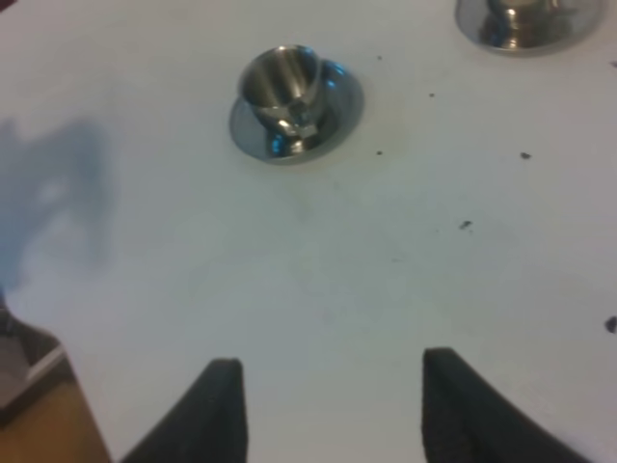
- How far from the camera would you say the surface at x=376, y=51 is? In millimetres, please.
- ~440 millimetres.
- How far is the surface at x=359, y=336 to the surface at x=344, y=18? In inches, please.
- ~10.4 inches.
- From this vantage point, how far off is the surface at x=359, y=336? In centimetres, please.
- ~33.0 centimetres.
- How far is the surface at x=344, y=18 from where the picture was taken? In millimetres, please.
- ~467 millimetres.
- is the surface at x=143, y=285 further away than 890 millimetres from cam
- No.
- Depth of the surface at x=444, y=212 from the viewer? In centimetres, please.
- ~35.4 centimetres.
